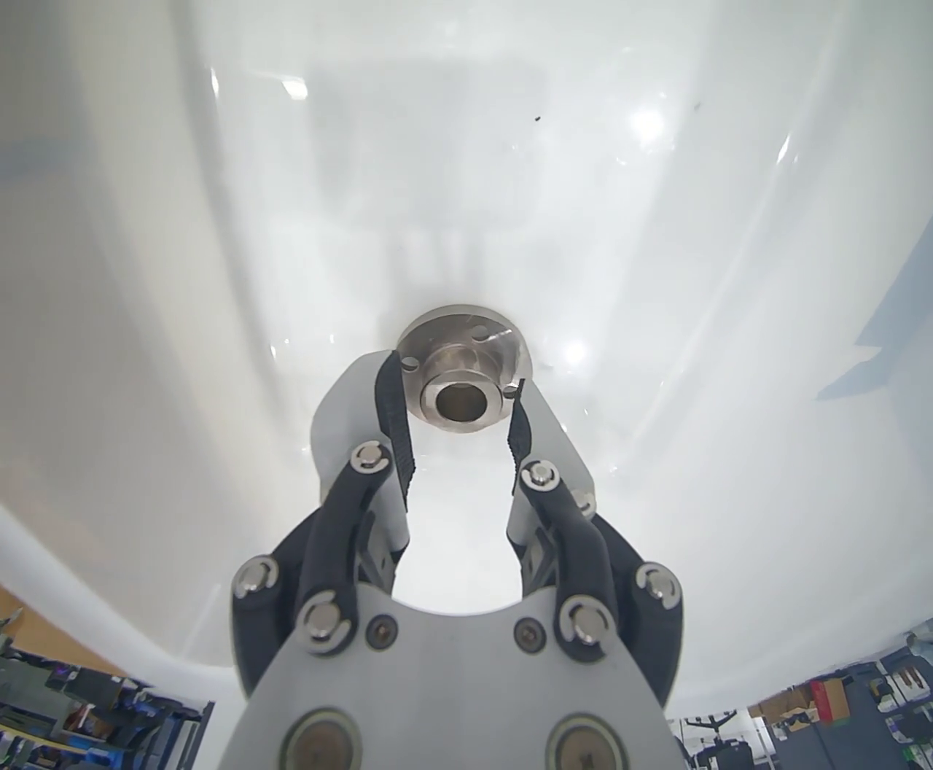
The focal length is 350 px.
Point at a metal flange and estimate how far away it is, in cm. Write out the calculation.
Location: (466, 358)
Endpoints: (452, 305), (478, 430)
Apparent size = √((478 - 452)² + (430 - 305)²) = 128 px
Real size ≈ 5.0 cm
Distance from the camera = focal length · real size / apparent size = 350 · 5.0 / 128 = 13.7 cm
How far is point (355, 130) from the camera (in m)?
0.097
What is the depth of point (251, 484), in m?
0.190
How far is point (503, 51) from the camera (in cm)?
8.7
